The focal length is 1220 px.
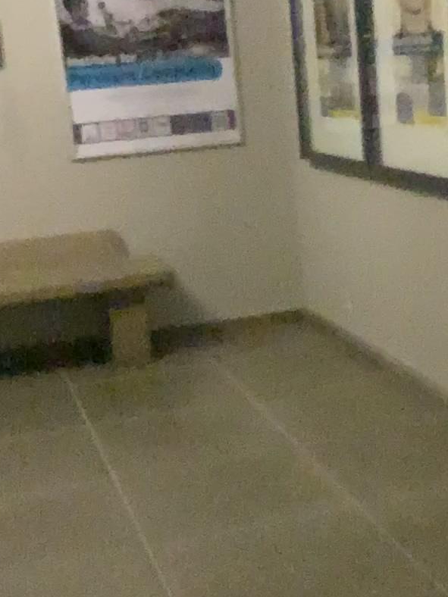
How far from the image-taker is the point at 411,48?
15.0 feet

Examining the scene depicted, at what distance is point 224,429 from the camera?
468 cm

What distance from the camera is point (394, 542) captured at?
3526 mm

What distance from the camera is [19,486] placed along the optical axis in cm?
431

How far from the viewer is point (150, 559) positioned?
3.59 meters

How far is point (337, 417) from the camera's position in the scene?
4.67m
